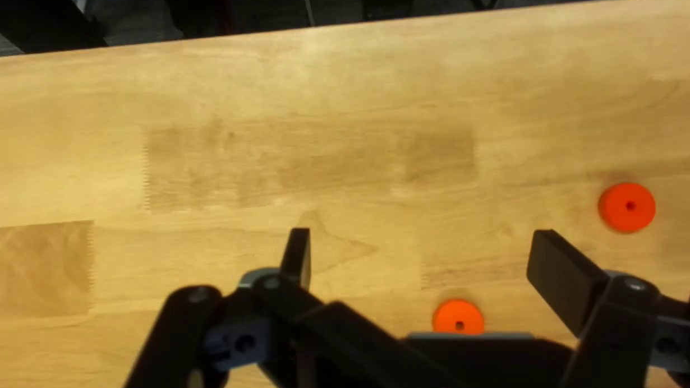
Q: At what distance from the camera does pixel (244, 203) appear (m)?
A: I'd say 0.331 m.
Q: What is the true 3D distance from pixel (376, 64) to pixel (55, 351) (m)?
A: I'd say 0.354 m.
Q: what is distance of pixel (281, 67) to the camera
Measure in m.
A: Around 0.340 m.
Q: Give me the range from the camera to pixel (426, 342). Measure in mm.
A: It's 93 mm away.
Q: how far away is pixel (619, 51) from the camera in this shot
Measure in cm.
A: Its depth is about 33.0 cm.
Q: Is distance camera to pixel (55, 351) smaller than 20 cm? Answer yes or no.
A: no
